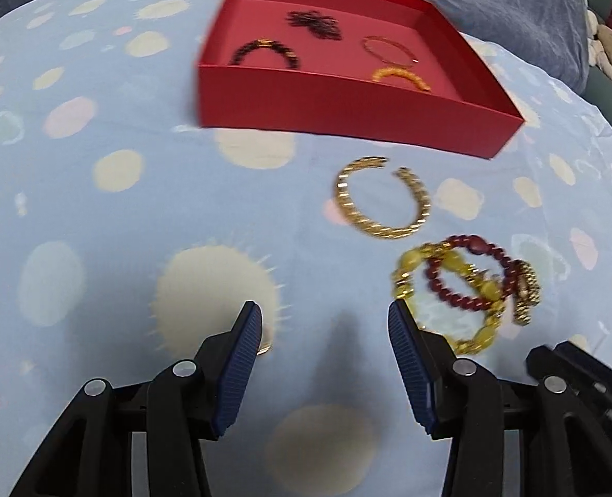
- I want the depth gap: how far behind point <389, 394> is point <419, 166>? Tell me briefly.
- Estimated 7.0 centimetres.
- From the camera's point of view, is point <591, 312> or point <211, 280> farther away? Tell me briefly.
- Farther: point <591, 312>
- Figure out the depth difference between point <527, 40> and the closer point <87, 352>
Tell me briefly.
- Close to 57.0 centimetres.
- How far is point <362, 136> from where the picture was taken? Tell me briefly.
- Close to 20.8 centimetres.
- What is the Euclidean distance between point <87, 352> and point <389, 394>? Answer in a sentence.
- It's about 14.8 centimetres.
